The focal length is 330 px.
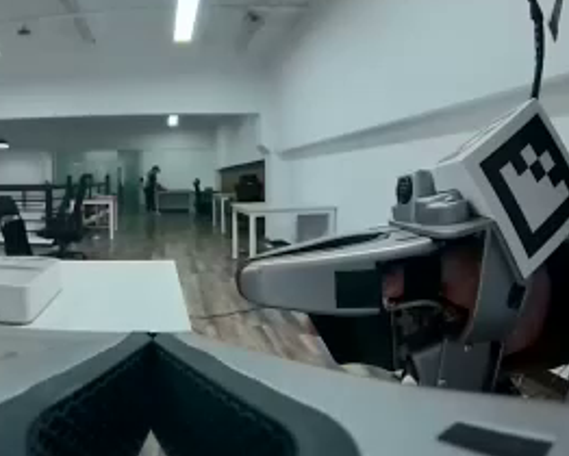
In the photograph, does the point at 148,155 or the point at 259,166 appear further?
the point at 259,166

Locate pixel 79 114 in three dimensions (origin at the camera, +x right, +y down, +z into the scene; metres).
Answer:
(-2.913, -1.661, 3.948)

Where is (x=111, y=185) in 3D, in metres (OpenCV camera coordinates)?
(-2.704, -0.637, 4.722)

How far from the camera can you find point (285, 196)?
16.478ft

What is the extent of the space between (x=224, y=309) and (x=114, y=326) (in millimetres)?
2176

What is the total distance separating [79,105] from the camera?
12.871 feet

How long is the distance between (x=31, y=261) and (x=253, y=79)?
15.577ft

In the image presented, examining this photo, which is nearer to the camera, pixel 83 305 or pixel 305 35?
pixel 83 305

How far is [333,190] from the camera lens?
3750 millimetres

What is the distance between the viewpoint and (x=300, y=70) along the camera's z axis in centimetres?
388.3

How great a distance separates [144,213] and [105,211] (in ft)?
2.19

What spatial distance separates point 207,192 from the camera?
537.1cm

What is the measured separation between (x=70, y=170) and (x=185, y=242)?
2214 mm

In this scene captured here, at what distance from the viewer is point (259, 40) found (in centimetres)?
426.7

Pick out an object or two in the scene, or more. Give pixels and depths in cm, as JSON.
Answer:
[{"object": "pale grey box", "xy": [1, 296], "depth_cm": 48.5}, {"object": "white table", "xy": [98, 300], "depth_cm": 70.2}]

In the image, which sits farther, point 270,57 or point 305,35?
point 270,57

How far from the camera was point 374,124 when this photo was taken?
2.85 metres

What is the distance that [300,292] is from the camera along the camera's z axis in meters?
0.19
